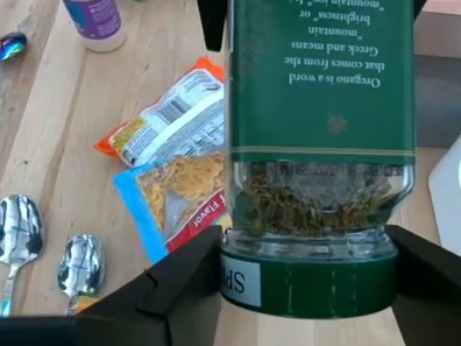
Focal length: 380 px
**To slide the green lid horizontally in the image until it touches the packet near (171, 191), which way does the green lid move, left or right?
a. right
b. left**
b

**If an editor dragged the two together until they overlapped, respecting occlusion by depth, which of the jar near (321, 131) or the packet near (171, 191) would get covered?
a. the jar
b. the packet**
b

**After turning the printed photo 360 degrees, which side of the packet near (171, 191) is the jar on, left or right?
a. left
b. right**
b

**Which of the green lid or the packet near (171, 191) survives longer if the picture is cropped upward from its bottom?
a. the green lid
b. the packet**
b

